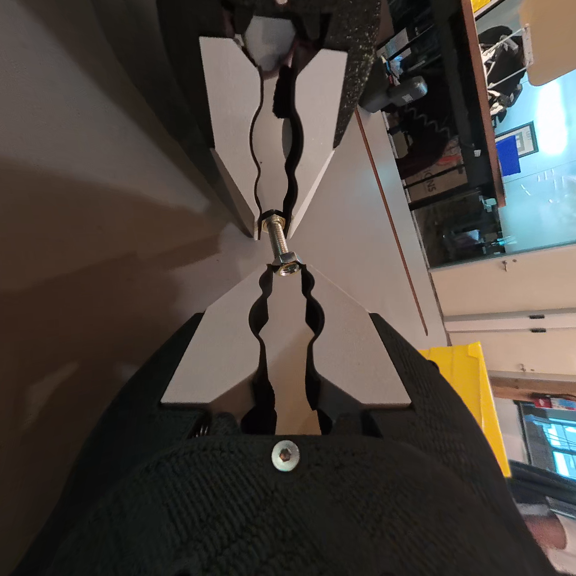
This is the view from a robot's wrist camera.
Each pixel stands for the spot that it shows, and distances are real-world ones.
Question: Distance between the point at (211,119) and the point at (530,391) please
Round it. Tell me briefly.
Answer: Just about 3.8 meters.

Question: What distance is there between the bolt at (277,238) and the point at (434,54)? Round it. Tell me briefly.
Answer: About 1.7 meters.

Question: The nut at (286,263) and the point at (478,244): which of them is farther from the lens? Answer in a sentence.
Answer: The point at (478,244) is more distant.

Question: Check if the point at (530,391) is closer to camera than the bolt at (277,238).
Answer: no

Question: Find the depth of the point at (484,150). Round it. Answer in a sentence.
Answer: It's about 1.3 meters away.

